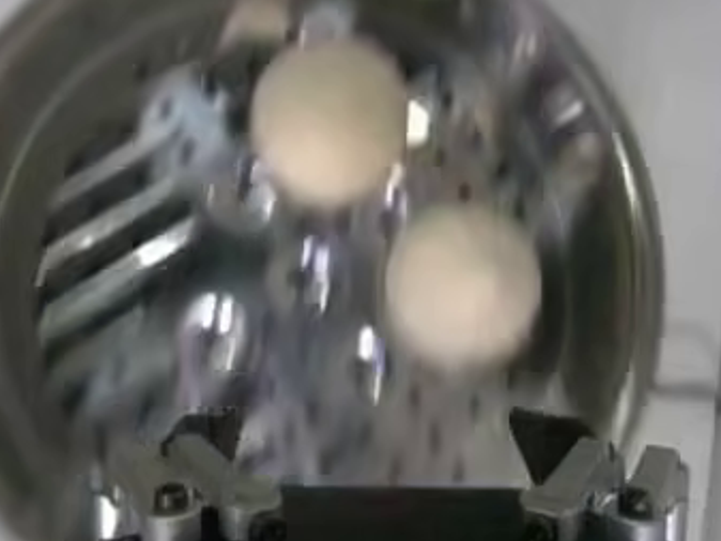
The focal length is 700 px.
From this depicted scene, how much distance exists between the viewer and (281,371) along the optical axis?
13.28 inches

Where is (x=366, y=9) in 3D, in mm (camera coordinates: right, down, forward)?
(3, -132, 351)

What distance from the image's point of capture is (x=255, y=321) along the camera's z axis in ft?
1.105

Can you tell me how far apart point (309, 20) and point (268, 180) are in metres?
0.087

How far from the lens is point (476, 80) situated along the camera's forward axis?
0.364 metres

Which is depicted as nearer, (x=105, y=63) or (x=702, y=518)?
(x=105, y=63)

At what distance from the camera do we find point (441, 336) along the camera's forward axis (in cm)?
32.5

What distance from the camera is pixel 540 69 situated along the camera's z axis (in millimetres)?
318

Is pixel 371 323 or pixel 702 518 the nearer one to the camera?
pixel 371 323

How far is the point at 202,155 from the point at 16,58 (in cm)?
9.4

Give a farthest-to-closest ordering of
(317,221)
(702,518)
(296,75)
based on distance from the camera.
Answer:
1. (702,518)
2. (317,221)
3. (296,75)

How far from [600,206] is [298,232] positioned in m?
0.141

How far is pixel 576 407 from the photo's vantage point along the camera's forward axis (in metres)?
0.333

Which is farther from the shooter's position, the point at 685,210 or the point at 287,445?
the point at 685,210

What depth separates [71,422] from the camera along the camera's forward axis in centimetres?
31.4

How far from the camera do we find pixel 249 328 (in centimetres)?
33.6

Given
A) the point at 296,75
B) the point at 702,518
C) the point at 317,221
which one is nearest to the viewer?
the point at 296,75

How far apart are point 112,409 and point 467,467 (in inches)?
6.79

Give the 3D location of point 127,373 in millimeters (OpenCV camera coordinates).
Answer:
(-108, 47, 322)

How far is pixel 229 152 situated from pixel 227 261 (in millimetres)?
53

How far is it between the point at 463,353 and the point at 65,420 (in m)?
0.183

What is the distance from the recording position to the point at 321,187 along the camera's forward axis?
1.061 feet

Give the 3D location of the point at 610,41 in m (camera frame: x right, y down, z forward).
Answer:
(0.199, -0.182, 0.556)
